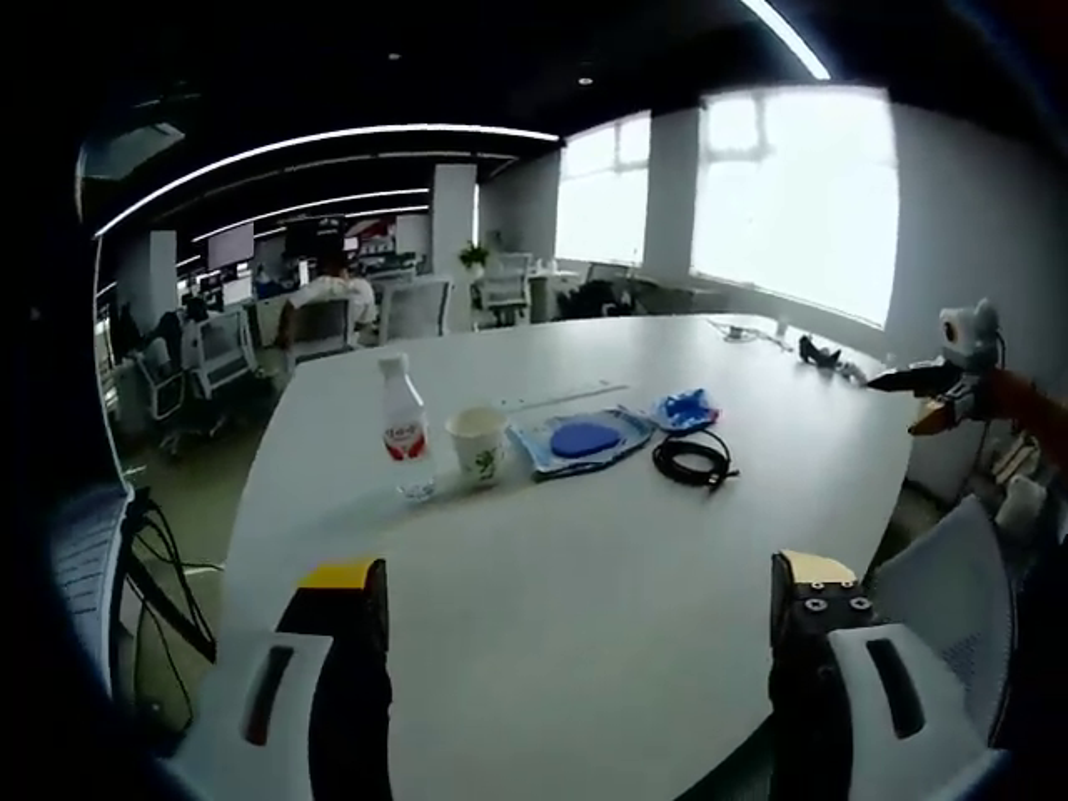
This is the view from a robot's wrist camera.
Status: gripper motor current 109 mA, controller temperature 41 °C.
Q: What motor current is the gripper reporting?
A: 109 mA
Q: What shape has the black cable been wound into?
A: A round coil
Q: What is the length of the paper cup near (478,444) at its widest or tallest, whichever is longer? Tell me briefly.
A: Somewhere around 3.5in.
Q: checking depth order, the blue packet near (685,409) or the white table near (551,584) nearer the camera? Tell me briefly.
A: The white table is closest.
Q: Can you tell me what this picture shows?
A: It shows a robot gripper's view of a pale table in an office, with a few everyday items on top and chairs and bright windows beyond.
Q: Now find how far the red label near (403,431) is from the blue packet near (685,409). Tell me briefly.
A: Close to 18.4in.
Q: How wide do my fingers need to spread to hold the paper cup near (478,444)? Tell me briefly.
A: 2.4in wide.
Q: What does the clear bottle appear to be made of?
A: It looks like it's made of clear plastic.
